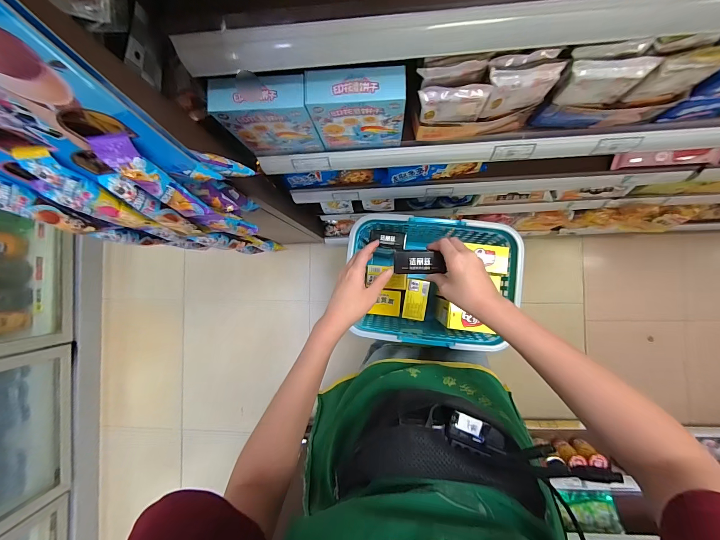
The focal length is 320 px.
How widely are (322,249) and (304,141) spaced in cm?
92.3

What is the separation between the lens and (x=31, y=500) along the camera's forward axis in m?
1.158

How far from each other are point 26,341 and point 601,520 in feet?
6.549

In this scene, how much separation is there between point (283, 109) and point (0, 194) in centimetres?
31.4

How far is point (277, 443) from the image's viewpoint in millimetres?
383

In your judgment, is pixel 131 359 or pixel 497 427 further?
pixel 131 359

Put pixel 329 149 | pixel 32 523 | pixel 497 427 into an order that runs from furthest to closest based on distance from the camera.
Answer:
pixel 32 523
pixel 329 149
pixel 497 427

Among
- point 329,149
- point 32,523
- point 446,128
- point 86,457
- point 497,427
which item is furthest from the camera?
point 86,457

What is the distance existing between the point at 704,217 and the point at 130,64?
1.529 meters

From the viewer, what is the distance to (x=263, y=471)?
1.212 ft

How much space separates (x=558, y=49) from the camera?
372 millimetres

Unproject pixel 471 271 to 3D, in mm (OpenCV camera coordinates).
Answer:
(155, 1, 443)

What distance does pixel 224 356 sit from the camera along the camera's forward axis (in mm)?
1464

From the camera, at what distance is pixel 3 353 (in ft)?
3.783

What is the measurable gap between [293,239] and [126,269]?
776 mm

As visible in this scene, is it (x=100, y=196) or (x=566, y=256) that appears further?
(x=566, y=256)

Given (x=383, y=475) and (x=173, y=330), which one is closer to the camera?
(x=383, y=475)

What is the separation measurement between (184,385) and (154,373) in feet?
0.796

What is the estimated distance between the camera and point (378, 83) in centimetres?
37.5

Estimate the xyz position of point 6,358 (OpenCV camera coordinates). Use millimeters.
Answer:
(-1300, 326, 1168)

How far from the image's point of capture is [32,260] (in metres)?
1.274

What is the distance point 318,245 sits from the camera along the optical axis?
1394 mm

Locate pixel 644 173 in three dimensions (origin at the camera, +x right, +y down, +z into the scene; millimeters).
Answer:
(614, -209, 686)
